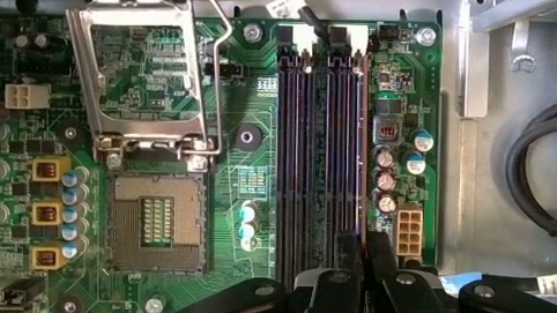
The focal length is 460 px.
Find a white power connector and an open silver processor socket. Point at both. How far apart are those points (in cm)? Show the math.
White power connector: pixel (408, 229), depth: about 18.3 cm
Open silver processor socket: pixel (158, 221), depth: about 19.3 cm
Gap in the image plane: about 10.4 cm
Depth gap = 19.3 - 18.3 = 1.0 cm
Distance = sqrt(gap in the image plane^2 + depth gap^2) = sqrt(10.4^2 + 1.0^2) = 10.4 cm
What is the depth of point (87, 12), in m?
0.17
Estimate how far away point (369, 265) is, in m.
0.14
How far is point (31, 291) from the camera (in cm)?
19.3
